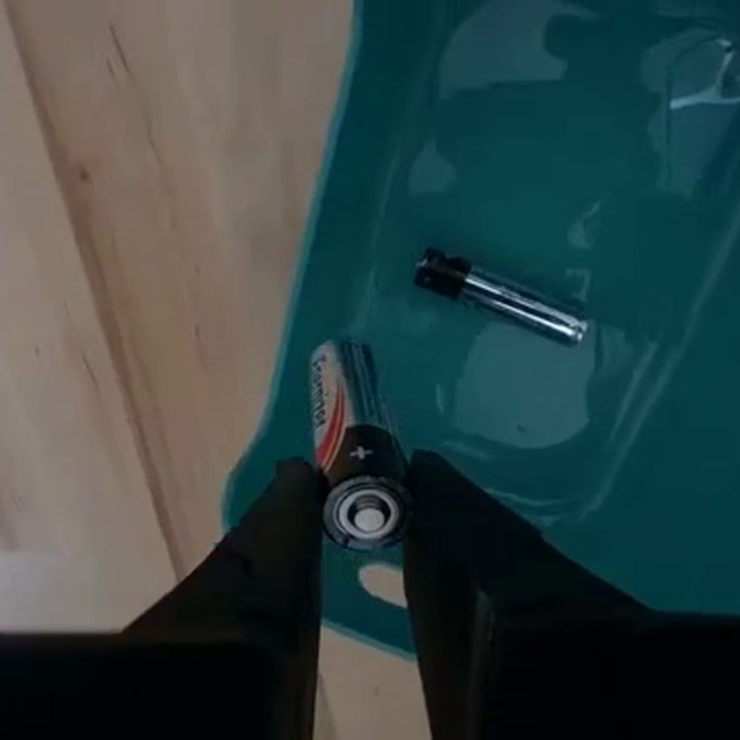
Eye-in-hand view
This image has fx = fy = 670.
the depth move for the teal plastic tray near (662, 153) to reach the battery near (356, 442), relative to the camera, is closer
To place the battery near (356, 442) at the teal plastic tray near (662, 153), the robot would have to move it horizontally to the right in the image.
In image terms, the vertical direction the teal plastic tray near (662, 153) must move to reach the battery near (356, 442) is down.
